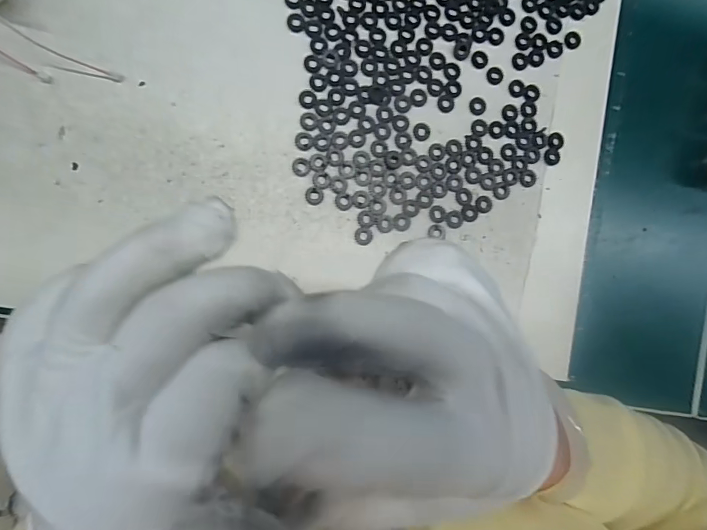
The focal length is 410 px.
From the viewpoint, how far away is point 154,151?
0.743 ft

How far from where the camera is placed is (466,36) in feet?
0.820

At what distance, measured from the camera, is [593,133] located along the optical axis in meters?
0.262

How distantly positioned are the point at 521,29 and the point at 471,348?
0.228m

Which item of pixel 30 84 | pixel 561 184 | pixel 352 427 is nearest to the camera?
pixel 352 427

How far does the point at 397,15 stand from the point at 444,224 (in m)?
0.127

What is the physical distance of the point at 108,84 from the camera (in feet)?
0.732

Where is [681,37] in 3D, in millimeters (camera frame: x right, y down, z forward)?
(216, -150, 271)

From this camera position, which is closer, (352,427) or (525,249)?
(352,427)

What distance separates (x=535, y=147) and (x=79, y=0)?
272 millimetres

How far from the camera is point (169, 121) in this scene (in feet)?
0.748

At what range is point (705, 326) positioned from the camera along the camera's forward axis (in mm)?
274

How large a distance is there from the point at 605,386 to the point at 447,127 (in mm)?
192

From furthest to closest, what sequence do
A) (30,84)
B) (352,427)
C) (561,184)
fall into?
1. (561,184)
2. (30,84)
3. (352,427)

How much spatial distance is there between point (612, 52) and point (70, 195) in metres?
0.335

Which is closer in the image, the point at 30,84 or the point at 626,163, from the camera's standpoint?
the point at 30,84

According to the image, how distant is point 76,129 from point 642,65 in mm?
345

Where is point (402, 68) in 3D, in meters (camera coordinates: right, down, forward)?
(0.029, -0.117, 0.245)

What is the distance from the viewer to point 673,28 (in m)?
0.269

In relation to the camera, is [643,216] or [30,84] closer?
[30,84]

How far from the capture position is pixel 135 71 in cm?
22.6

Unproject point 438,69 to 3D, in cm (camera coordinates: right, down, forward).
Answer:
(5.2, -11.8, 24.9)

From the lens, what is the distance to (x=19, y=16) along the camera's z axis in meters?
0.218
